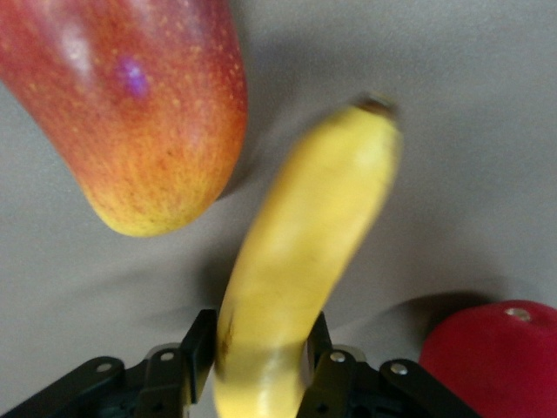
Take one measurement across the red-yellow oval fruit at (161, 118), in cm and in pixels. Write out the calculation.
True span ~ 5.7 cm
Opposite edges: (34, 118), (246, 118)
Apparent span = 246 - 34 = 212 px
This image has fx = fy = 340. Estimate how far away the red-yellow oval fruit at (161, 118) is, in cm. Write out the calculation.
Depth = focal length * true span / apparent span = 340 * 5.7 / 212 = 9.1 cm
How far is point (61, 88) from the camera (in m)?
0.079
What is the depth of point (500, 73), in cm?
13.2
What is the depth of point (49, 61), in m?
0.076
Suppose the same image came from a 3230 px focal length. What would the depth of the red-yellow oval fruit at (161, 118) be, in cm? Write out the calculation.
Depth = focal length * true span / apparent span = 3230 * 5.7 / 212 = 86.8 cm
